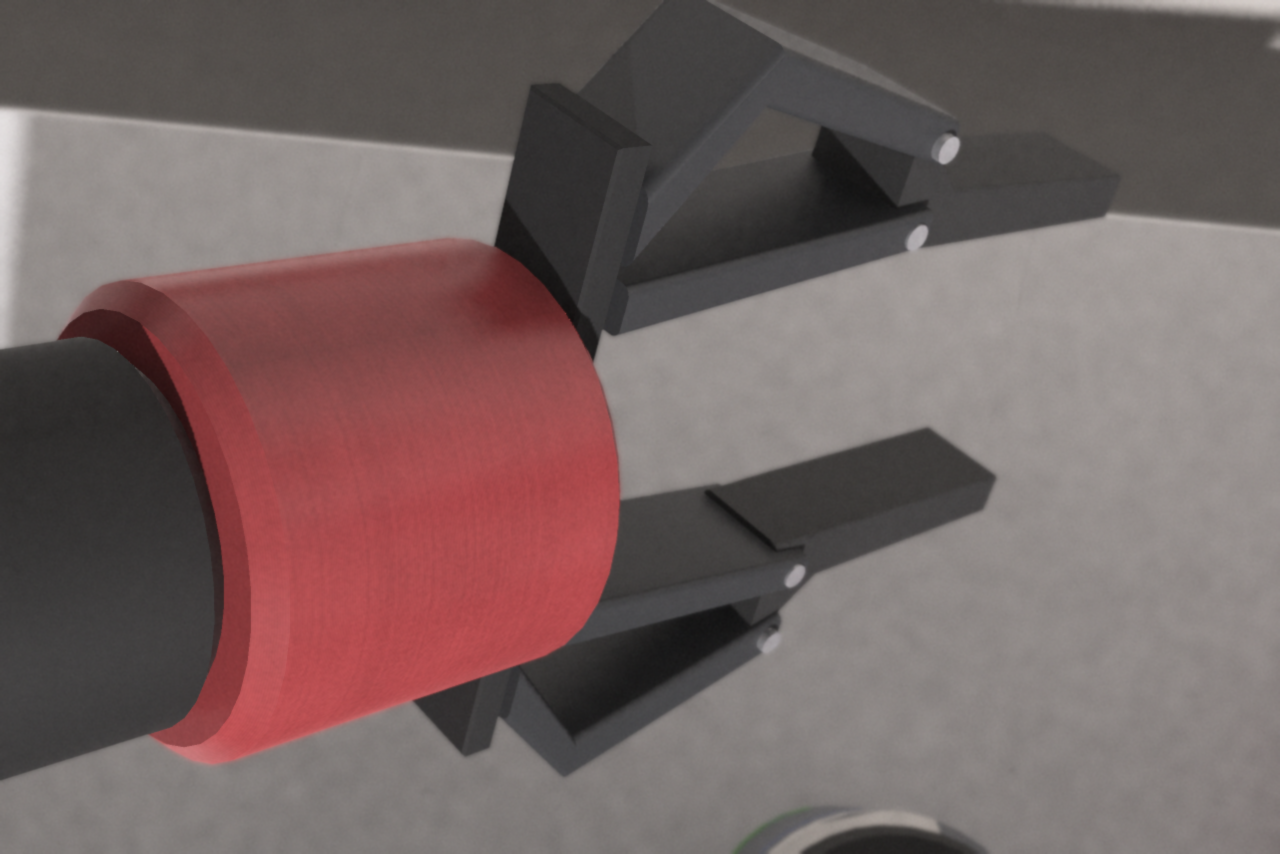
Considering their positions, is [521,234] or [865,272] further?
[865,272]

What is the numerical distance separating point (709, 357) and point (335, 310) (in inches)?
14.95

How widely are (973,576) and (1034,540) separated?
0.077ft

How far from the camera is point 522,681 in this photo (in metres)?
0.276

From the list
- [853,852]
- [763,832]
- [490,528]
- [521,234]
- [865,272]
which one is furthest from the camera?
[865,272]

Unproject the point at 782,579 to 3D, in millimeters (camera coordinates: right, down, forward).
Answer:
(25, 26, 310)

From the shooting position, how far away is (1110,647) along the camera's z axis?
22.63 inches

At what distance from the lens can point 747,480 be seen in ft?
1.068

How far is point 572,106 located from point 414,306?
35mm

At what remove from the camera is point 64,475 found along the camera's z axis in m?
0.193

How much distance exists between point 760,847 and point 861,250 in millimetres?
254

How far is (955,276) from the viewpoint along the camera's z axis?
0.599 metres

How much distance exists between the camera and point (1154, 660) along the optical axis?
1.883 ft

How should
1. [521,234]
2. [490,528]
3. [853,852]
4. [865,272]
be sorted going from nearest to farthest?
[490,528]
[521,234]
[853,852]
[865,272]

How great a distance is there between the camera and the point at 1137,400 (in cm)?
59.1

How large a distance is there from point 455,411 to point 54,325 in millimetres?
416

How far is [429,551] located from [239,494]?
0.083 feet

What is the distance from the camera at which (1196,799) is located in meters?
0.565

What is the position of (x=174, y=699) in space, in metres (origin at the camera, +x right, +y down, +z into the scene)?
(-0.054, 0.032, 0.207)

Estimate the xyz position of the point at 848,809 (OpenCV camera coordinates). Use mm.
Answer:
(56, 103, 479)

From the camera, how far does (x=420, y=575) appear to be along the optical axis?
0.215m

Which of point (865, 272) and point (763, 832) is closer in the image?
point (763, 832)
